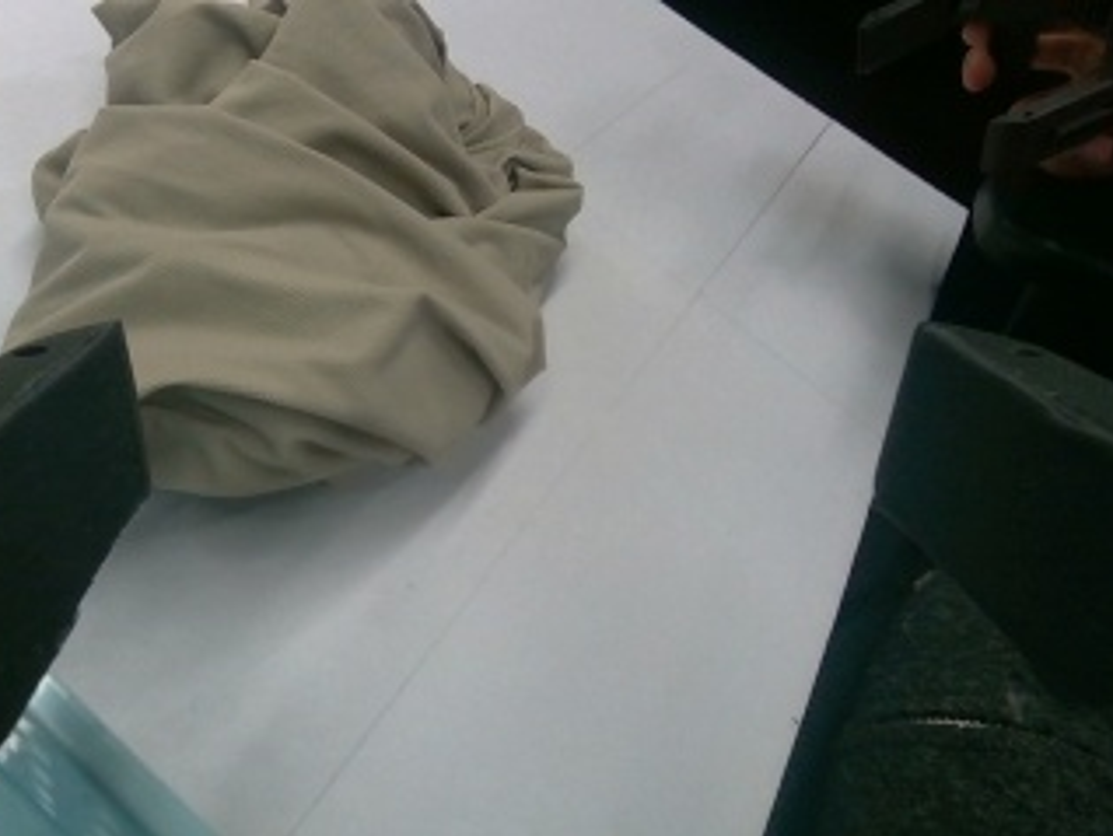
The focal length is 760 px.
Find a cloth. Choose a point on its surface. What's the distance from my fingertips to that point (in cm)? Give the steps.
Where the fingertips would meet: pixel (499, 387), depth ~ 10.8 cm
Cloth: pixel (302, 229), depth ~ 20.9 cm
Forward = object depth - fingertip depth = 20.9 - 10.8 = 10.1 cm
Right of the fingertips ~ -5.0 cm
Down from the fingertips ~ -4.8 cm
Straight-line distance = sqrt(forward**2 + right**2 + down**2) = sqrt(10.1**2 + (-5.0)**2 + (-4.8)**2) = 12.2 cm
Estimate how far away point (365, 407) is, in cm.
18.5
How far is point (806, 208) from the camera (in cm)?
42.7
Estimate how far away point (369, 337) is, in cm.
18.5
